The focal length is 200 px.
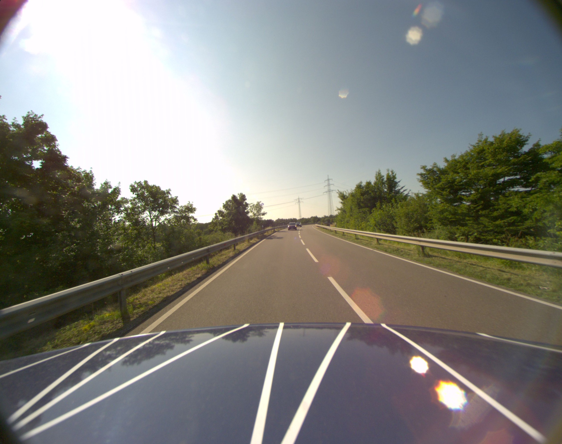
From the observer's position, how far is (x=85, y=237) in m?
5.67

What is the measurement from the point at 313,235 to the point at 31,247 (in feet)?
67.2

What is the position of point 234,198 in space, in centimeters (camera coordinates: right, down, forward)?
(-562, -298, 2324)

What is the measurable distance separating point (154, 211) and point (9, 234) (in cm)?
699

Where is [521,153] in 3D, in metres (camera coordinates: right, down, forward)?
(10.04, -2.96, 8.27)

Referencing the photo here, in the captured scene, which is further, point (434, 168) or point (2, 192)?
point (434, 168)

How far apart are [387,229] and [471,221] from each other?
6630 mm

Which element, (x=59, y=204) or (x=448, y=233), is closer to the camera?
(x=59, y=204)

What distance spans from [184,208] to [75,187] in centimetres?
541

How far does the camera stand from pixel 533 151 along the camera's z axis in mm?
7963

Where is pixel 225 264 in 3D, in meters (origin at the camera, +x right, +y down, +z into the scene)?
(-2.41, 1.70, 8.40)

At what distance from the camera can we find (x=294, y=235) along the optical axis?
23.6 metres

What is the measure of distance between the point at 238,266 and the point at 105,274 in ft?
12.9

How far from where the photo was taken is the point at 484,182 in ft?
29.4

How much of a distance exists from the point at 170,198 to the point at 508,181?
57.8ft

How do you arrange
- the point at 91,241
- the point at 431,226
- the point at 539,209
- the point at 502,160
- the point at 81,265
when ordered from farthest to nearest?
1. the point at 431,226
2. the point at 502,160
3. the point at 539,209
4. the point at 91,241
5. the point at 81,265

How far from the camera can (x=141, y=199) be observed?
10953 mm

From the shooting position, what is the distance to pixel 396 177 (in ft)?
68.1

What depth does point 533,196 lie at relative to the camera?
780cm

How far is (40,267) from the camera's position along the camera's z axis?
4.73 m

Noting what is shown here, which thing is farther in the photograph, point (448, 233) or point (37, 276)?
point (448, 233)

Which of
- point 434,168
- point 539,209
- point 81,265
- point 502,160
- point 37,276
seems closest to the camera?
point 37,276

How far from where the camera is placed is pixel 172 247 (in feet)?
34.8
